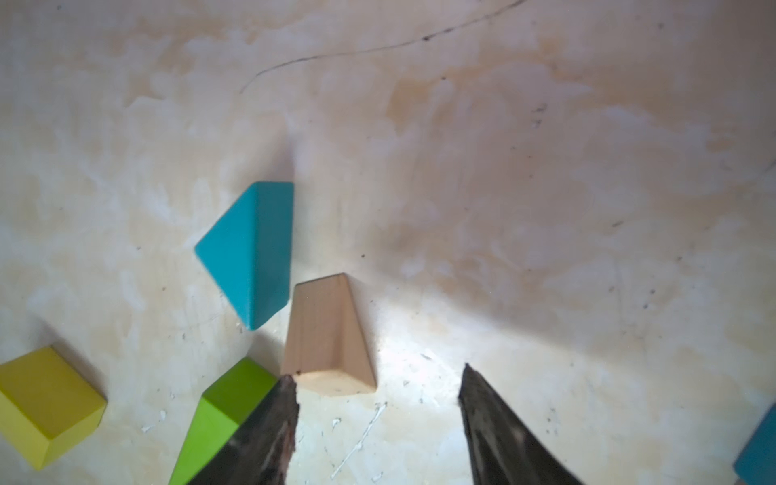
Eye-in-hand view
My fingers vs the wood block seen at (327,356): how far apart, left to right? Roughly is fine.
left by 2 cm
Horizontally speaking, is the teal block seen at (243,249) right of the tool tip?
no
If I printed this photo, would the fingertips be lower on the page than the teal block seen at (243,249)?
yes
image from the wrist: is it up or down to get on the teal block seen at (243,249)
up
